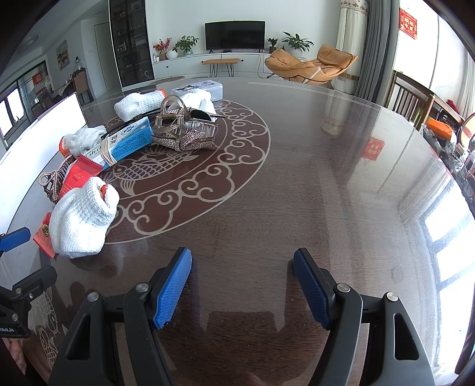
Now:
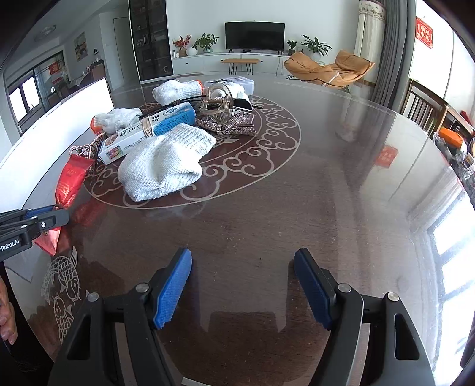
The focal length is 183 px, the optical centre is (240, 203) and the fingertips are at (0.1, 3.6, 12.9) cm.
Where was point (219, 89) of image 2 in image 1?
[173, 102]
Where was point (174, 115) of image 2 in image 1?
[131, 134]
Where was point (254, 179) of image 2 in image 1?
[213, 204]
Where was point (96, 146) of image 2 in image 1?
[63, 171]
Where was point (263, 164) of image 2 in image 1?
[223, 184]
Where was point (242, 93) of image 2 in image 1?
[206, 101]
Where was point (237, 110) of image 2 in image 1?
[197, 122]
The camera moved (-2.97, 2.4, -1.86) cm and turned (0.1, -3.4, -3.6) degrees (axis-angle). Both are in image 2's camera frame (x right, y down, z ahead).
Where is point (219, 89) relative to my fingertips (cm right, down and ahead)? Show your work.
Match in image 1: (173, 102)
Lens distortion: too large to triangulate
Depth ≈ 18.8 cm
Right of the camera ≈ -2.4 cm
Down from the camera ≈ -13.7 cm
From the fingertips = (right, down, depth) - fingertips = (-2.4, -13.7, 18.8) - (0.1, 3.6, 12.9) = (-2.5, -17.3, 5.9) cm
Between the fingers? no
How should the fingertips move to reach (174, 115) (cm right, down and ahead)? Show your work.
Match in image 1: (131, 134)
Lens distortion: too large to triangulate
Depth ≈ 20.4 cm
Right of the camera ≈ -8.4 cm
Down from the camera ≈ -11.3 cm
From the fingertips = (right, down, depth) - fingertips = (-8.4, -11.3, 20.4) - (0.1, 3.6, 12.9) = (-8.5, -14.9, 7.5) cm
Between the fingers? no
